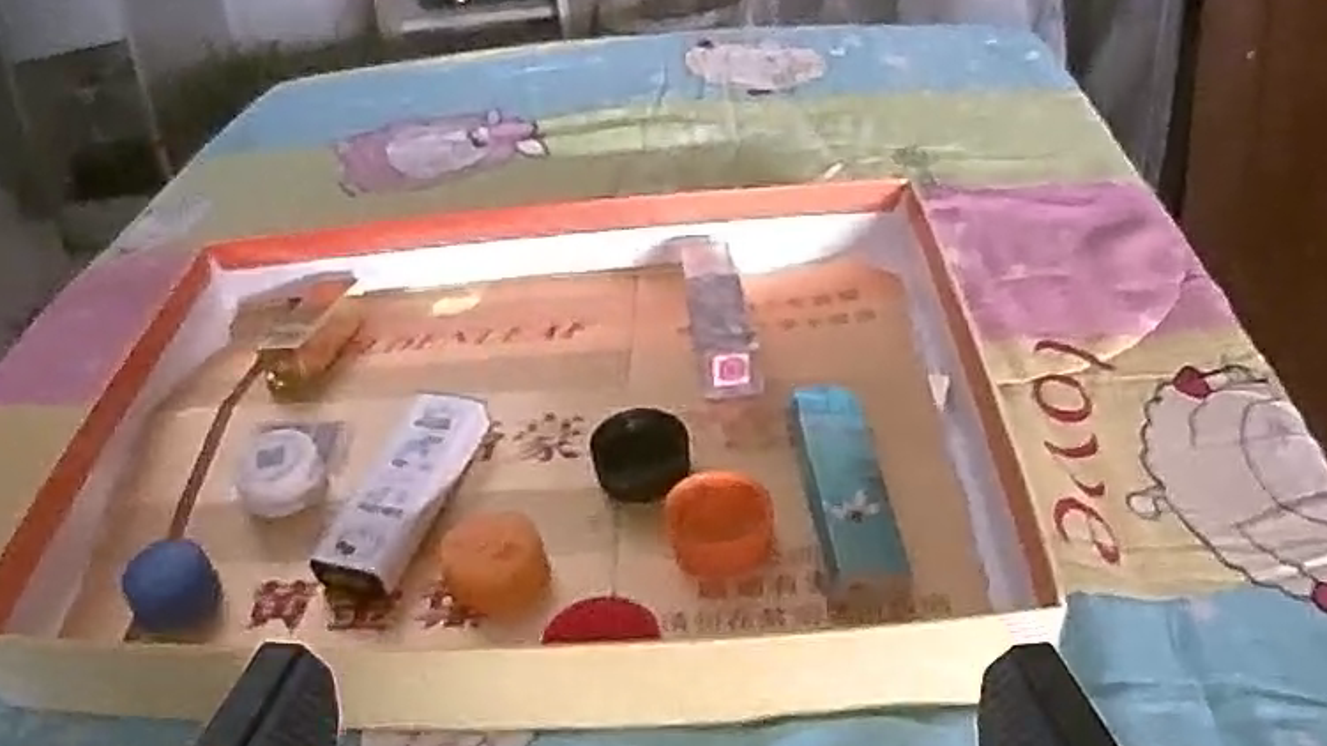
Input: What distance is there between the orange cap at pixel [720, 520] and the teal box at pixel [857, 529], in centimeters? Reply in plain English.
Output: About 3.9 cm apart.
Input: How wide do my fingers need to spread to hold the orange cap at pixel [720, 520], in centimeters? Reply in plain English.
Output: Best guess: 3.0 cm.
